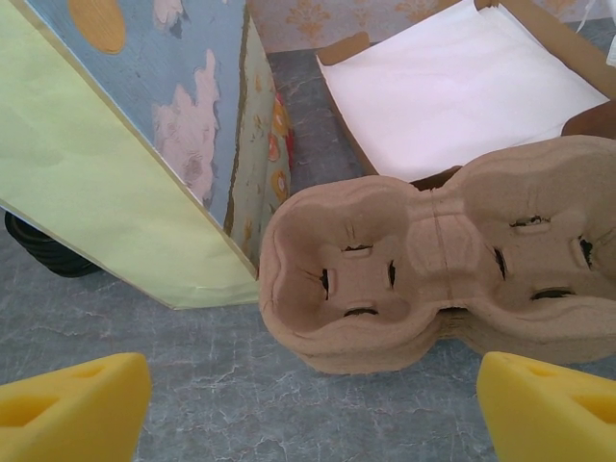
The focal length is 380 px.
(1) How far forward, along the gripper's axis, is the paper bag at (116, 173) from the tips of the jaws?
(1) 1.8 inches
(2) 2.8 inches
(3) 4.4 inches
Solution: 3
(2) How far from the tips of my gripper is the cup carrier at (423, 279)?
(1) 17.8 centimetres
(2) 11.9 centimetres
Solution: 2
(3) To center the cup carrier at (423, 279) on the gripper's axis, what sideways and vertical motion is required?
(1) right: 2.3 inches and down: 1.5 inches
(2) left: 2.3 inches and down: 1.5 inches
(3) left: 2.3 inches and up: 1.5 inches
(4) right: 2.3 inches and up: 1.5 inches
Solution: 1
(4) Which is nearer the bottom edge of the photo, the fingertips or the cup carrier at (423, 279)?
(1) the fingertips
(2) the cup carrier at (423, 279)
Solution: 1
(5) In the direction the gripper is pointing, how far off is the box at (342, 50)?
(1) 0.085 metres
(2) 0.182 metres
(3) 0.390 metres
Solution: 3
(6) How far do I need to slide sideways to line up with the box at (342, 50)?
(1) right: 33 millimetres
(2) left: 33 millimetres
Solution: 1
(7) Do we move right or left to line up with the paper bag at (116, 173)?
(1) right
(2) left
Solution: 2
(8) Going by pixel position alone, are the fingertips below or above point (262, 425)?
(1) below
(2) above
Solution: 2
